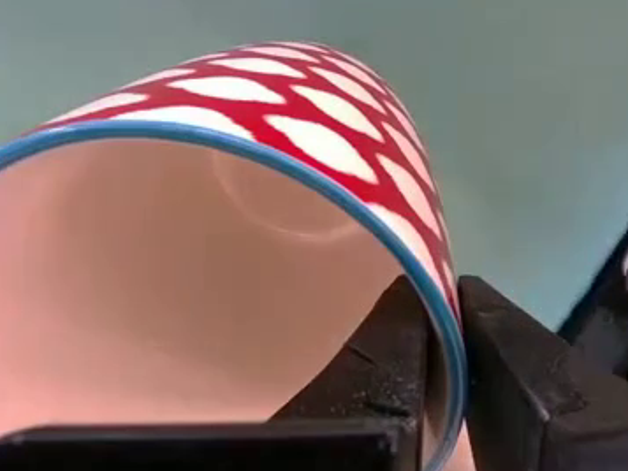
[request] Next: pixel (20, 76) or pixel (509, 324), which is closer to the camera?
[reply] pixel (509, 324)
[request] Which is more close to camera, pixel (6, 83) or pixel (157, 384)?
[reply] pixel (157, 384)
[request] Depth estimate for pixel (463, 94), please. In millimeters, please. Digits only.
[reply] 275
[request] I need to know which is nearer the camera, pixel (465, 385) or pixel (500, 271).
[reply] pixel (465, 385)
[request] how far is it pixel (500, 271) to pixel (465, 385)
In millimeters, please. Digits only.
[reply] 232
